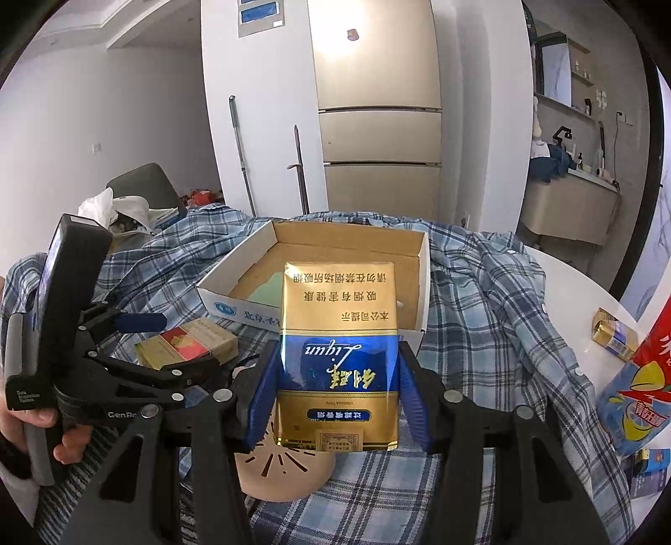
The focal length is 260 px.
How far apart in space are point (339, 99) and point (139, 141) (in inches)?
99.46

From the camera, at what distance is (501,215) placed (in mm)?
1111

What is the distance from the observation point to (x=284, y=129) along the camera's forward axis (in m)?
1.445

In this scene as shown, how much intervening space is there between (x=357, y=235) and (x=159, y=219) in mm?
494

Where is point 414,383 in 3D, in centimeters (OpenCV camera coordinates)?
(2.8, 3.7, 8.4)

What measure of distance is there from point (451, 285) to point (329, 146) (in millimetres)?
955

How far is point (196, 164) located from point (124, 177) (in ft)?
8.232

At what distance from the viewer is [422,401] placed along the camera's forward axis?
2.91 inches

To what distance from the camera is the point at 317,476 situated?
127mm

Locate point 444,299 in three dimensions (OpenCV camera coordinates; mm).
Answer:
(128, 23, 281)

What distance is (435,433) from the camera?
62 millimetres

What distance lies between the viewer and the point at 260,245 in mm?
377

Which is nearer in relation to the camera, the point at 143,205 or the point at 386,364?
the point at 386,364

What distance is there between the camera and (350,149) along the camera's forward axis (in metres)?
1.017

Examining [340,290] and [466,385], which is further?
[466,385]

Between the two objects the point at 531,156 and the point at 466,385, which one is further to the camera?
the point at 531,156

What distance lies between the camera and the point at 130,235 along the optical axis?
426 mm
